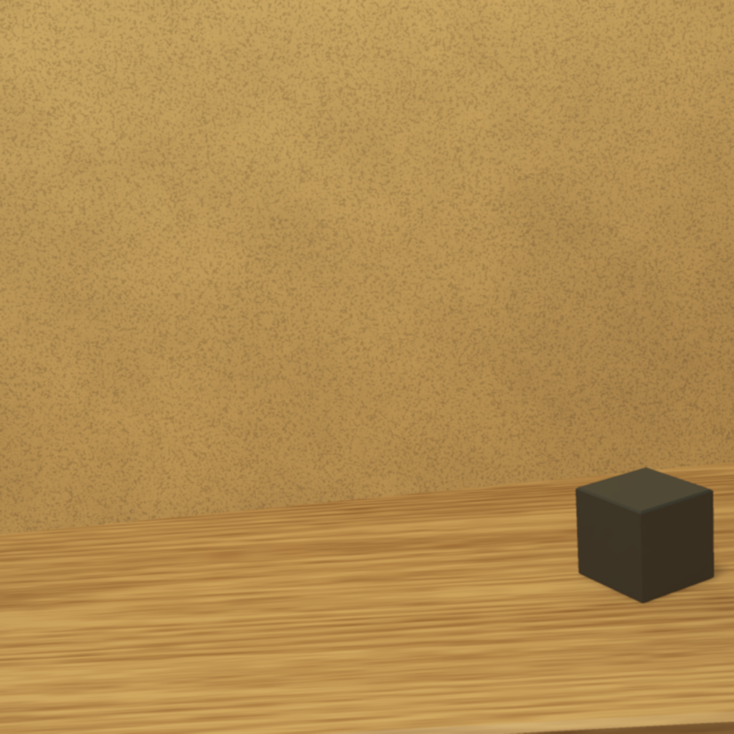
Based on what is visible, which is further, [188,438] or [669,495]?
[188,438]

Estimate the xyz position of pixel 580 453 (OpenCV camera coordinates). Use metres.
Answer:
(0.094, 0.038, 0.551)

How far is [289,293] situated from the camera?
523 millimetres

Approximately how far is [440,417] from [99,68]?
200 millimetres

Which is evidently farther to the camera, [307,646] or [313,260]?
[313,260]

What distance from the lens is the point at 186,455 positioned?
536 mm

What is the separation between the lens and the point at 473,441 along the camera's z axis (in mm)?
545

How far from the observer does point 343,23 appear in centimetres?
50.0

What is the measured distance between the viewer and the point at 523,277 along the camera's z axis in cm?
53.0

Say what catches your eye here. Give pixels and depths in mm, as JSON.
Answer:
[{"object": "block", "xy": [645, 533], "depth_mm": 419}]

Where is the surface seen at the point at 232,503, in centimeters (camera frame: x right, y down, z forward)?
(-5.8, 5.9, 54.2)

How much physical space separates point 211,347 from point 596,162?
177 mm

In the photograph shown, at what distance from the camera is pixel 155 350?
524 mm

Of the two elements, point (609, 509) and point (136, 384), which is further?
point (136, 384)

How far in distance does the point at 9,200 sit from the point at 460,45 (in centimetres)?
19.1

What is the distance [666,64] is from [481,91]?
77 millimetres

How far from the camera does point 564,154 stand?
0.520m

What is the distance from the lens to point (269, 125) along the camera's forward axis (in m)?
0.507
